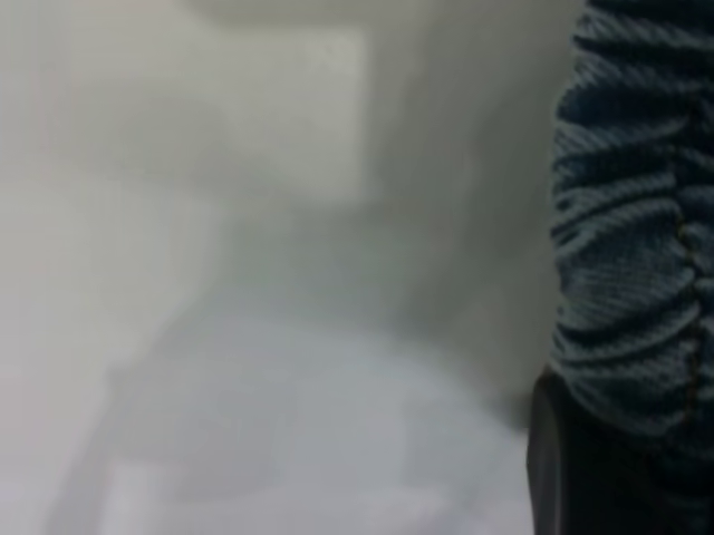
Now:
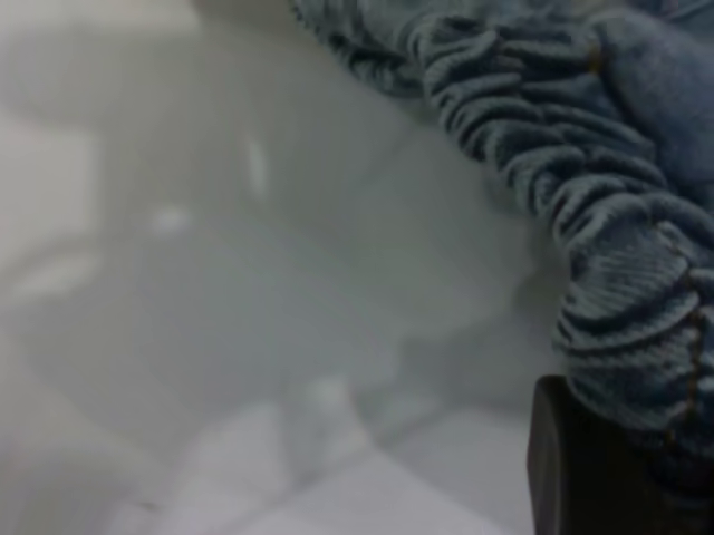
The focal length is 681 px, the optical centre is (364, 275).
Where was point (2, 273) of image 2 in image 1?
out of view
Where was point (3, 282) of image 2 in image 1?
out of view
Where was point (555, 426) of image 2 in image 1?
on the gripper
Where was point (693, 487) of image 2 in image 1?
on the gripper
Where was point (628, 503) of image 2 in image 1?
on the gripper
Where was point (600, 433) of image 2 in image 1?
on the gripper
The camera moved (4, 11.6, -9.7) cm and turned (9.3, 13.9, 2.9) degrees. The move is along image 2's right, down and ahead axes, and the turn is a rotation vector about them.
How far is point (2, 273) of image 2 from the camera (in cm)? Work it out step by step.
Same point in image 1: out of view, so can't triangulate
Depth ~ 21.9 cm
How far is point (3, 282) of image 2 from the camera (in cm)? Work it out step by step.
Same point in image 1: out of view, so can't triangulate
Depth ~ 22.0 cm
